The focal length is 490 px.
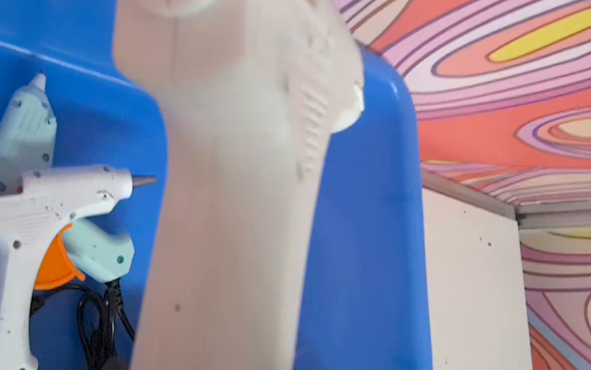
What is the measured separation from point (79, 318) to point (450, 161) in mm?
500

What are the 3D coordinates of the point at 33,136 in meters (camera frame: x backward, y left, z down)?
(-0.292, 0.170, -0.029)

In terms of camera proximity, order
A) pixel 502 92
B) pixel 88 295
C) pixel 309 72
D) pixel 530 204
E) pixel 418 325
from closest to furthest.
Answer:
pixel 309 72 < pixel 88 295 < pixel 418 325 < pixel 502 92 < pixel 530 204

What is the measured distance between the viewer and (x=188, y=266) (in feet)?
0.237

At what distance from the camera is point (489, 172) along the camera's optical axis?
715mm

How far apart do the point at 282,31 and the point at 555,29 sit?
38.0 cm

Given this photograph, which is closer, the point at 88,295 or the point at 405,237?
the point at 88,295

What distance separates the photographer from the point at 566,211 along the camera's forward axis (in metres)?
0.821

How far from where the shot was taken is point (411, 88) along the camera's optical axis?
483mm

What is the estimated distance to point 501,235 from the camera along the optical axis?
0.781 metres

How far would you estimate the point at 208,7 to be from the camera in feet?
0.209

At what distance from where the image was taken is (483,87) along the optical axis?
19.00 inches

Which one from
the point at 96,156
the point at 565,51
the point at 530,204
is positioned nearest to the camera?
the point at 96,156

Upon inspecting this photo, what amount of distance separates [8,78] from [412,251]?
1.043 ft

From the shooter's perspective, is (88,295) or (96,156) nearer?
(88,295)

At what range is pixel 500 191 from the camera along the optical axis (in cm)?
79.4

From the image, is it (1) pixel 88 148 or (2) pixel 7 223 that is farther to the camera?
(1) pixel 88 148

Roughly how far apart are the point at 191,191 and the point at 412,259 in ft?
1.138

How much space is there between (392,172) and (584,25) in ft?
0.535

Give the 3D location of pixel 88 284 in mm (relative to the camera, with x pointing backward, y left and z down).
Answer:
(-332, 145, 65)

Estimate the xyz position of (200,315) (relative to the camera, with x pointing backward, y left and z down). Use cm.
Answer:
(-7.2, 1.4, 1.7)

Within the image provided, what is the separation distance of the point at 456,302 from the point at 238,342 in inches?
25.14

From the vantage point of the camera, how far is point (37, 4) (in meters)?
0.277
